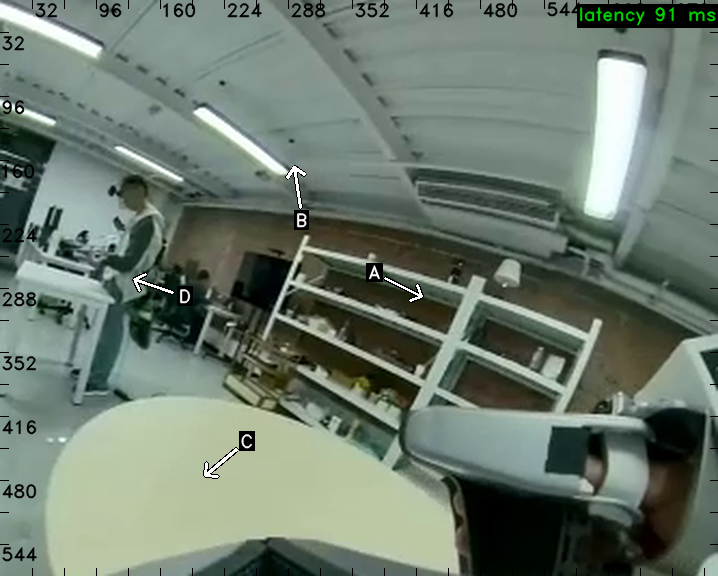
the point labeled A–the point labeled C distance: 3.31 metres
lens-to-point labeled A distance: 3.65 metres
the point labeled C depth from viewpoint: 0.49 metres
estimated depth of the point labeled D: 1.85 metres
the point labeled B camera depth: 4.19 metres
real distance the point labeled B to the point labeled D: 2.83 metres
